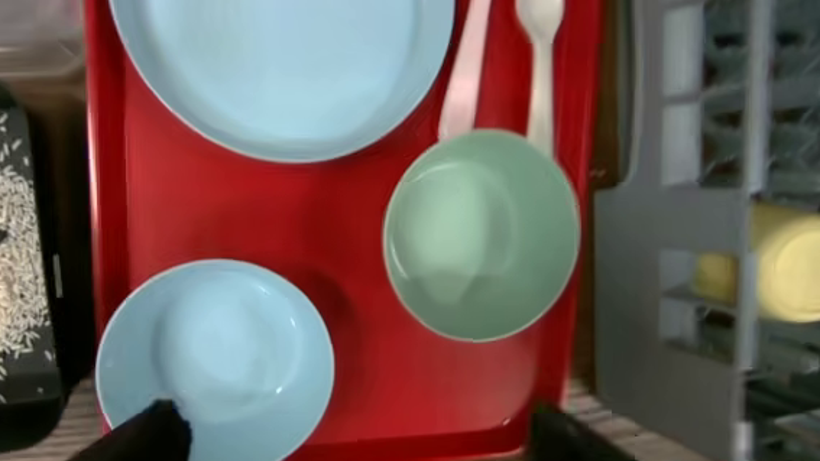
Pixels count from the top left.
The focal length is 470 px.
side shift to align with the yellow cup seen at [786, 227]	Right 21.9 cm
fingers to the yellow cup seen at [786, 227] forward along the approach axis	15.0 cm
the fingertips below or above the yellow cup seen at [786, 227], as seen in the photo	Below
